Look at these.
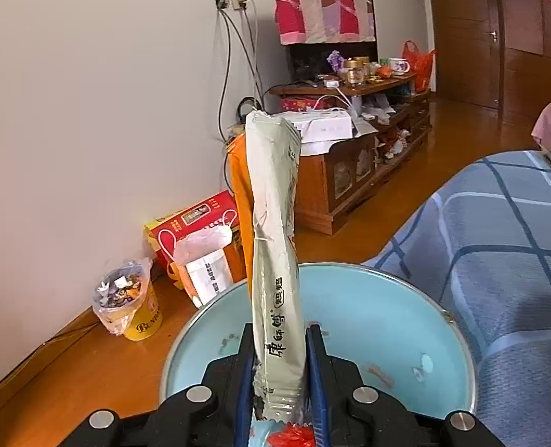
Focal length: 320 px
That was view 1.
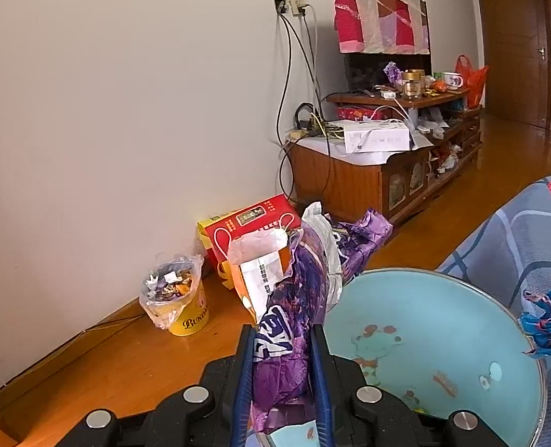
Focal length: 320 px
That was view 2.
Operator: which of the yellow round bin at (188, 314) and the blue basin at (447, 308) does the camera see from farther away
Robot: yellow round bin
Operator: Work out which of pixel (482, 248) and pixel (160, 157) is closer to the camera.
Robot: pixel (482, 248)
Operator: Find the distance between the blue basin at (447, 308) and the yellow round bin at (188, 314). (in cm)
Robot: 87.7
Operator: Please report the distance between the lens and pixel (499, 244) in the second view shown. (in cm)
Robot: 32.5
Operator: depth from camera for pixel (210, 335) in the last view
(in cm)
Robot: 101.8
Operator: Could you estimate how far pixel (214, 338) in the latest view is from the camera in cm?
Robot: 100.7
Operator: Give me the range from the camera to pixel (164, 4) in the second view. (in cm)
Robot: 91.1
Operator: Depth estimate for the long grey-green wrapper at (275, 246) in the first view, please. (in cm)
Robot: 11.5
